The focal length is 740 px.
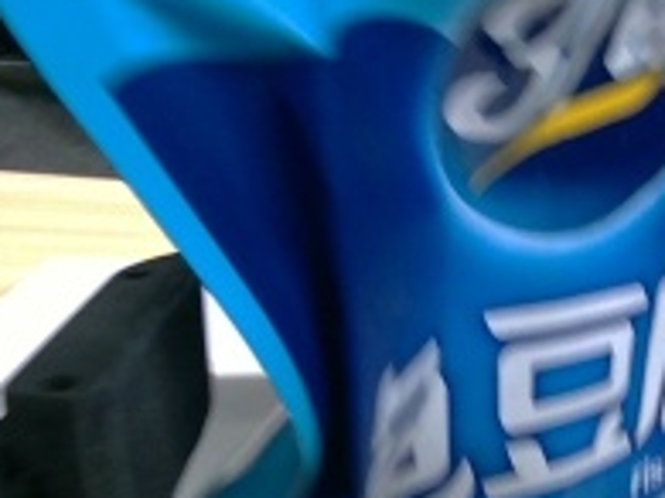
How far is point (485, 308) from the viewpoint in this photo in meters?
0.094

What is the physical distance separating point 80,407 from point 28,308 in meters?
0.264

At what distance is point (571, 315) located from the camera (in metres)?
0.103

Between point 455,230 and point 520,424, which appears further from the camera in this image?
point 520,424

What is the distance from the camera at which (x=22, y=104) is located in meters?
1.643

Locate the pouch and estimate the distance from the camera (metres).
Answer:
[492,407], 0.102 metres

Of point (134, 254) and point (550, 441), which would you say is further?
point (134, 254)

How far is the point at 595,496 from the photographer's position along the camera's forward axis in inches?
5.33

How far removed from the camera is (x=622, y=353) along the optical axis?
0.116 metres

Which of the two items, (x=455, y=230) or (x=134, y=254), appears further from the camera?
(x=134, y=254)

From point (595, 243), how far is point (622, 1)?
0.032 meters

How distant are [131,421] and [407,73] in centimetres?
4.6

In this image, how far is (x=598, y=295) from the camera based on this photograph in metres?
0.105

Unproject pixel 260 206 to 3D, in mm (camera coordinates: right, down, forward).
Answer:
(-7, -4, 81)

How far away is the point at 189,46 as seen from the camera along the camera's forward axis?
72 millimetres

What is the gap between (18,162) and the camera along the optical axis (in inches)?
58.44

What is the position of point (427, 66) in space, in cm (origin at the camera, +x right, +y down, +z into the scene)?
(1.0, -1.9, 7.7)
